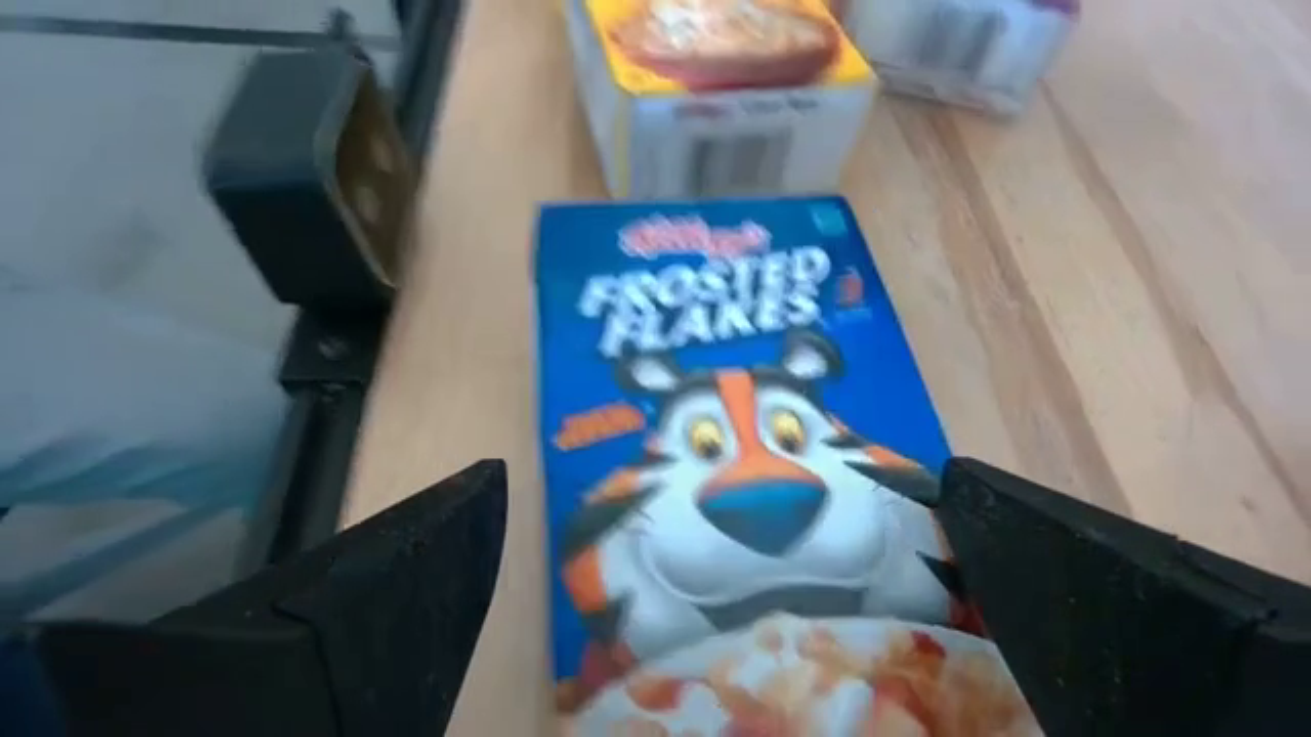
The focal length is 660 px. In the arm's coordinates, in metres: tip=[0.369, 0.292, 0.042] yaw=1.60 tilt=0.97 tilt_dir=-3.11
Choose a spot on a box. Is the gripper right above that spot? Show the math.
Box: pixel (726, 82)
Going straight down, the gripper lands at: (722, 484)
Offset right in the picture ≈ 0.006 m
Offset up in the picture ≈ 0.113 m
Picture right, in the arm's axes = (cos(yaw), sin(yaw)) = (cos(1.60), sin(1.60)) = (-0.029, 1.000)
Picture up, in the arm's axes = (-sin(yaw), cos(yaw)) = (-1.000, -0.029)
Move = offset right * picture right + offset up * picture up = 0.006 * (-0.029, 1.000) + 0.113 * (-1.000, -0.029) = (-0.113, 0.003) m
Goal = tip + move = (0.369, 0.292) + (-0.113, 0.003) = (0.256, 0.295) m
Distance to move = sqrt((-0.113)^2 + 0.003^2) = 0.113 m
Lined up (within 0.02 m)? 0.113 >= 0.02, so no
